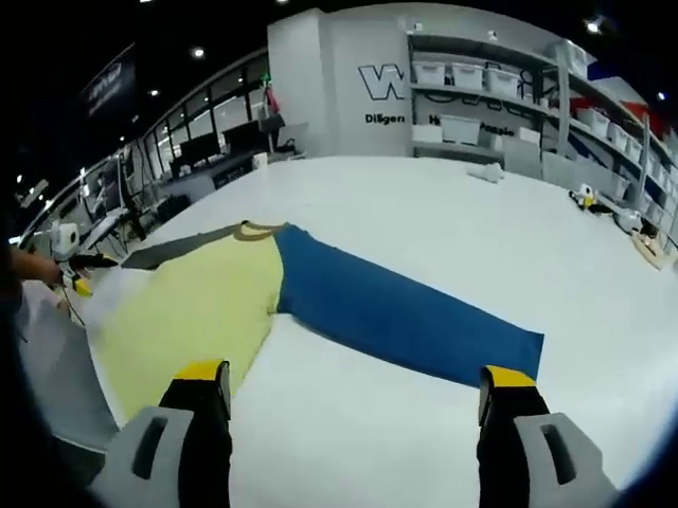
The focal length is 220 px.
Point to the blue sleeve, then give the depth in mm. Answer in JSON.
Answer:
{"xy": [404, 312], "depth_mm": 242}

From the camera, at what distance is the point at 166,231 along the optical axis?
555 mm

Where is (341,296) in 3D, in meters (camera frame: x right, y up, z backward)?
(-0.012, -0.038, -0.269)

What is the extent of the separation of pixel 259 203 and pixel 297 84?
7.657 ft

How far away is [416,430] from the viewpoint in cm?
14.1

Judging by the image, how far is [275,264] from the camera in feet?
1.088

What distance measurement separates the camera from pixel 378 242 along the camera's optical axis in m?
0.362

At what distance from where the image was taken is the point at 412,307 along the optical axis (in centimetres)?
24.7

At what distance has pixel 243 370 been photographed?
194 mm

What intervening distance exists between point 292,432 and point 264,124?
2.875 m

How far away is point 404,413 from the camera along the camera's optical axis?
155mm

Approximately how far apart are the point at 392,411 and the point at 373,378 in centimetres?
3.7

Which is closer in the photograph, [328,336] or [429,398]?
[429,398]

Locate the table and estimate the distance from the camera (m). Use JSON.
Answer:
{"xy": [444, 212], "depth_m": 0.440}

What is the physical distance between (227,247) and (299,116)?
2461mm

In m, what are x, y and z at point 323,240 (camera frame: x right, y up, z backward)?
(-0.047, 0.042, -0.381)

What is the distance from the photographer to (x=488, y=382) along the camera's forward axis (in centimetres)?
8.3

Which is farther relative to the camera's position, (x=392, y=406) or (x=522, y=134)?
(x=522, y=134)

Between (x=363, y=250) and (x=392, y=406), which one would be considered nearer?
(x=392, y=406)
